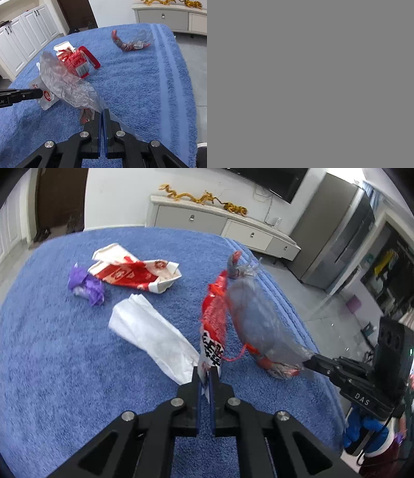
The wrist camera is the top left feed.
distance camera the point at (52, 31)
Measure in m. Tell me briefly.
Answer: 2.04 m from the camera.
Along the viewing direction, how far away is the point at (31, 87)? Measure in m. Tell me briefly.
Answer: Estimated at 0.18 m.
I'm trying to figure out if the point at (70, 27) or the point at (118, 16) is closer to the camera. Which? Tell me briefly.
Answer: Pretty sure it's the point at (118, 16).
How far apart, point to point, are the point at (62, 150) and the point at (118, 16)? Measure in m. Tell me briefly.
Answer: Just about 1.61 m.
